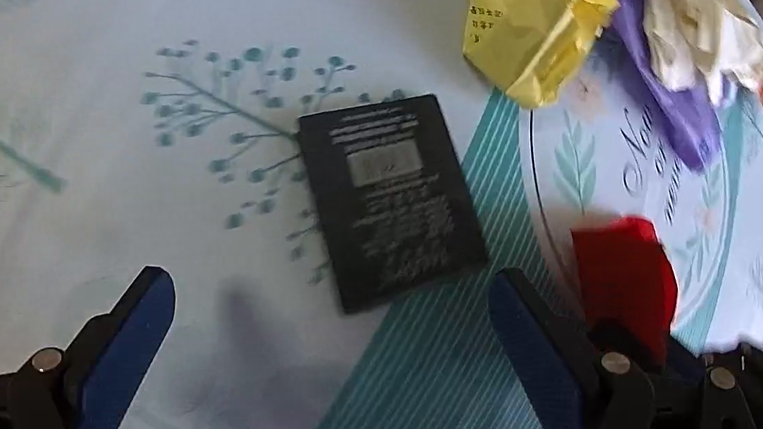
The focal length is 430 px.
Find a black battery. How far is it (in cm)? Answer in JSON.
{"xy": [391, 202], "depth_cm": 15.3}
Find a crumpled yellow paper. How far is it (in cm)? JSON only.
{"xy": [537, 15], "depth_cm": 13.2}
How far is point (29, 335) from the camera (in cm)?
12.7
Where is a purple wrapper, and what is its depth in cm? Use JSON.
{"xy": [669, 105], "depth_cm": 17.2}
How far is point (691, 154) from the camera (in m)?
0.179
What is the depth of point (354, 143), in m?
0.155
